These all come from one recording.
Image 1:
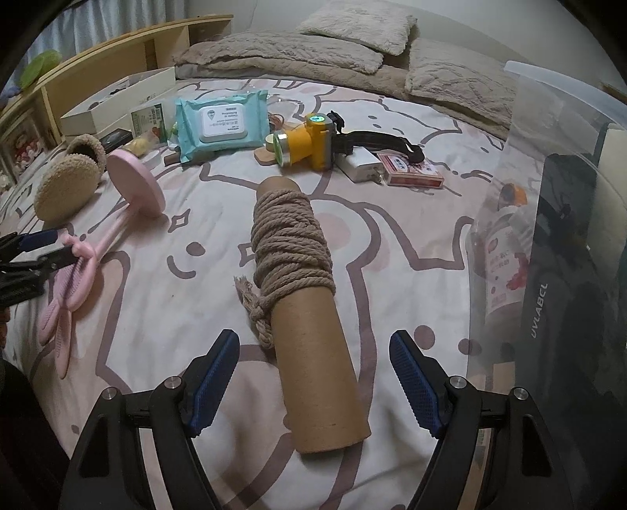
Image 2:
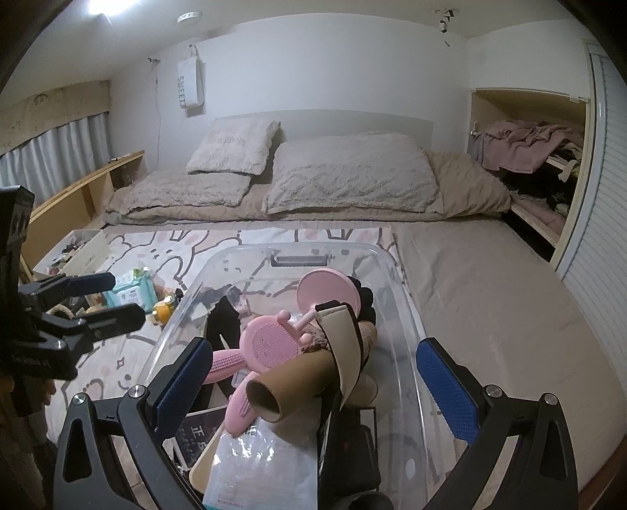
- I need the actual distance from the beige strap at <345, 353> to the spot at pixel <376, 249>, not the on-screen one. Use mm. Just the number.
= 184
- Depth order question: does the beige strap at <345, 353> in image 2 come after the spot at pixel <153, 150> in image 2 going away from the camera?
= No
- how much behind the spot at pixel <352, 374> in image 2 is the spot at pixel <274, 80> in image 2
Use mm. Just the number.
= 724
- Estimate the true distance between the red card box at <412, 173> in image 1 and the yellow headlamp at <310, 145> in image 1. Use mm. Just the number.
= 138
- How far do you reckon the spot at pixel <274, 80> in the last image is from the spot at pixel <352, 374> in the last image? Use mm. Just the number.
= 1288
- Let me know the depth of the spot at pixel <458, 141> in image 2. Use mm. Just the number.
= 1029
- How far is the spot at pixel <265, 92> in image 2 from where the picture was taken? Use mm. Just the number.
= 965
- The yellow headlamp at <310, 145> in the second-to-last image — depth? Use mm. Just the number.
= 271
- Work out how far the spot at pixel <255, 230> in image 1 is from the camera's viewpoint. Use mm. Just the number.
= 162
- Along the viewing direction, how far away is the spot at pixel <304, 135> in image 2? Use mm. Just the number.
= 1096
